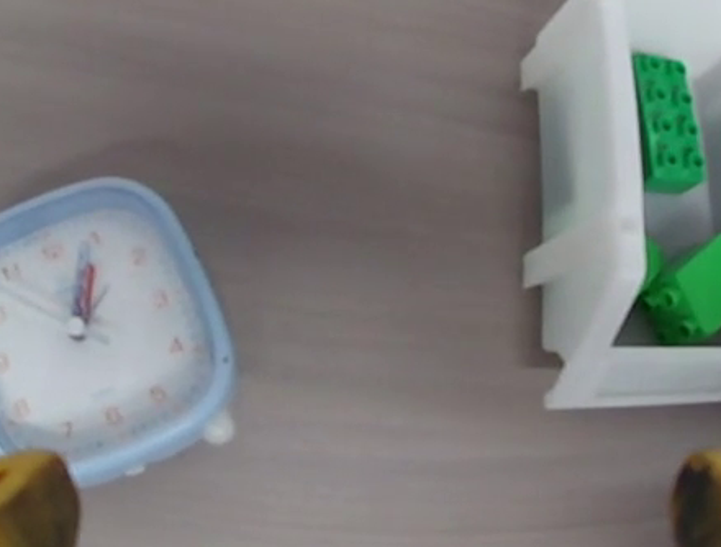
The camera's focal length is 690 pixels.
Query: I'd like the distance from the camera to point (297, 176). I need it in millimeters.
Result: 267 mm
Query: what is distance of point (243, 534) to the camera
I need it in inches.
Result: 9.2 in
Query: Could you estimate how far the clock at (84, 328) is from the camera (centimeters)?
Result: 20.2 cm
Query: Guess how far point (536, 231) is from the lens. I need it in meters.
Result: 0.285 m
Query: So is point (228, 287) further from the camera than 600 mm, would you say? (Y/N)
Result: N
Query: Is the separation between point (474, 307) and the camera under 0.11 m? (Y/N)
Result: N
